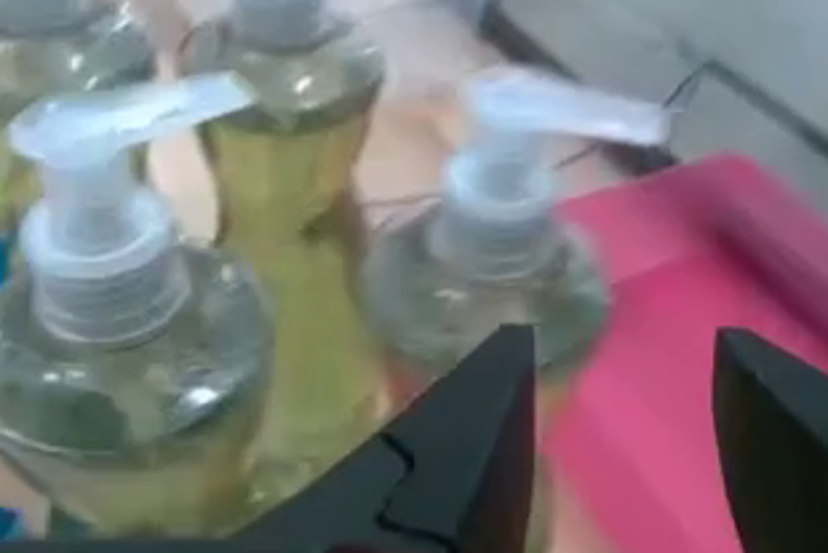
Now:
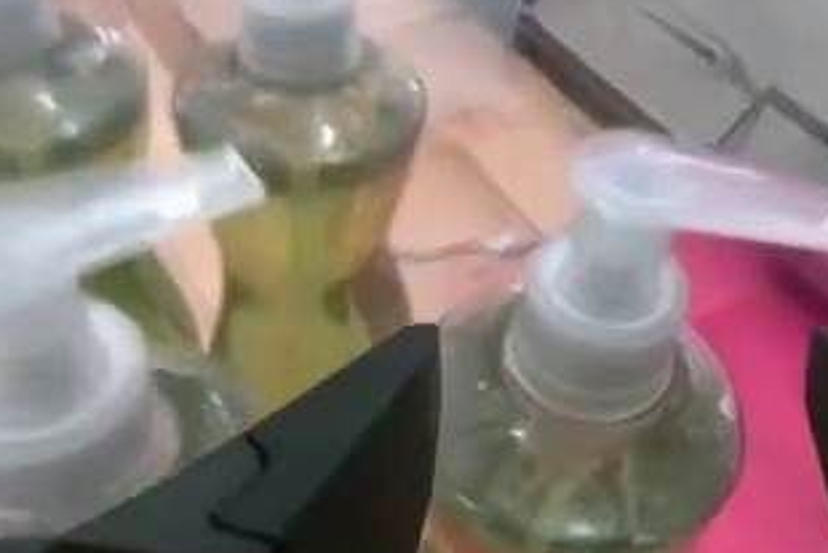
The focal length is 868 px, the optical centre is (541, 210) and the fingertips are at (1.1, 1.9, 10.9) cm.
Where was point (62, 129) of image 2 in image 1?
[89, 82]
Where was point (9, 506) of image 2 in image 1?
[79, 310]
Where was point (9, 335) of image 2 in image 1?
[80, 188]
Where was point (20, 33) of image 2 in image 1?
[59, 5]
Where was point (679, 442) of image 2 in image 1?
[558, 298]
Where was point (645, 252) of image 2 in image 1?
[527, 151]
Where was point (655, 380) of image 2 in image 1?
[539, 252]
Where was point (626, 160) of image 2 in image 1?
[515, 85]
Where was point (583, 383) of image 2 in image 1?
[482, 250]
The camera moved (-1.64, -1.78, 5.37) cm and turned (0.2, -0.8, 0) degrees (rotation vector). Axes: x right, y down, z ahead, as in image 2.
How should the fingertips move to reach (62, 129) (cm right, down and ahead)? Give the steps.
In image 1: (89, 82)
Lens distortion: small
Without the rotation = (89, 82) rotated by (-0.2, 0.8, 0) degrees = (105, 86)
Disparity in x = 105 - 62 = 43 px
Pixels from centre = 105 - 541 = -436 px
Depth = (focal length × move right - pixels from centre × move ahead) / disparity = (868 × (-1.64) - (-436) × 5.37) / 43 = (-1423.52 - (-2341.32)) / 43 = 917.8 / 43 = 21.3 cm
Right of the camera = (x - centre x) × depth / focal length = (62 - 541) × 21.3 / 868 = -11.8 cm
Down from the camera = (y - centre y) × depth / focal length = (129 - 210) × 21.3 / 868 = -2.0 cm
Offset = (right, down, depth) - fingertips = (-11.8, -2.0, 21.3) - (1.1, 1.9, 10.9) = (-12.9, -3.9, 10.4) cm
Between the fingers? no
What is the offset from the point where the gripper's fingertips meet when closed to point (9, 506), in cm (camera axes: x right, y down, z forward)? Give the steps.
In image 1: (79, 310)
Lens distortion: small
Without the rotation = (79, 310) rotated by (-0.2, 0.8, 0) degrees = (94, 312)
Disparity in y = 312 - 506 = -194 px
Pixels from centre = 312 - 210 = 102 px
Depth = (focal length × move down - pixels from centre × move ahead) / disparity = (868 × (-1.78) - 102 × 5.37) / (-194) = (-1545.04 - 547.74) / (-194) = -2092.78 / (-194) = 10.8 cm
Right of the camera = (x - centre x) × depth / focal length = (9 - 541) × 10.8 / 868 = -6.6 cm
Down from the camera = (y - centre y) × depth / focal length = (506 - 210) × 10.8 / 868 = 3.7 cm
Offset = (right, down, depth) - fingertips = (-6.6, 3.7, 10.8) - (1.1, 1.9, 10.9) = (-7.7, 1.8, -0.1) cm
Between the fingers? no
